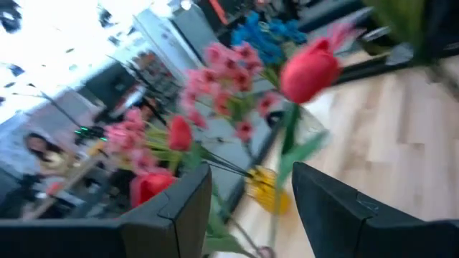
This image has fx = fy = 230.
If the next step is grabbing the red tulip at (x=150, y=183), which way, right or left in the camera image, should the gripper head?
left
If the frame were rotated by two half-turns, where would the red tulip at (x=150, y=183) sit relative to the pink flower at (x=270, y=99), right or left?
left
In a camera coordinate system whose z axis points into the scene, would the pink flower at (x=270, y=99) sit at a higher z than the red tulip at (x=150, y=183)?
yes
Looking at this photo, which side of the red flower at (x=179, y=137) holds the pink flower at (x=270, y=99), left or right?
right
